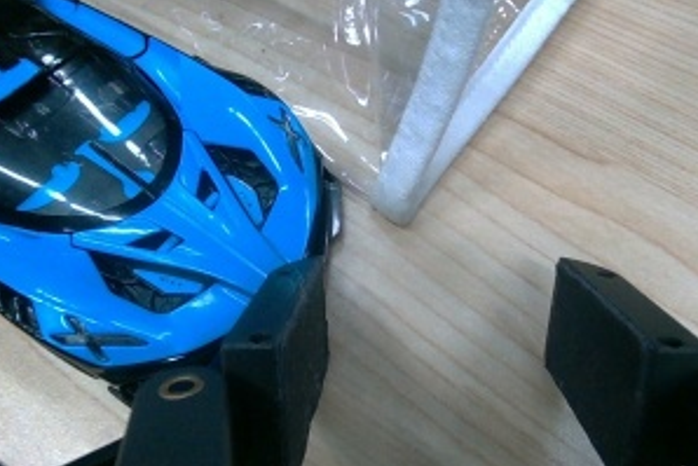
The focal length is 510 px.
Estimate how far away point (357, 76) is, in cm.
14.6
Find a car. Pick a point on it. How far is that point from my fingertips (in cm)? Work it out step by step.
Where the fingertips would meet: at (428, 305), depth ≈ 11.2 cm
Car: at (113, 186), depth ≈ 9.5 cm
Ahead = object depth - fingertip depth = 9.5 - 11.2 = -1.7 cm
Right of the fingertips ≈ -6.1 cm
Down from the fingertips ≈ -2.3 cm
Straight-line distance = sqrt(ahead^2 + right^2 + down^2) = sqrt((-1.7)^2 + (-6.1)^2 + (-2.3)^2) = 6.7 cm
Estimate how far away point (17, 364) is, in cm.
10.6
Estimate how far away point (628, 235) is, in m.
0.125
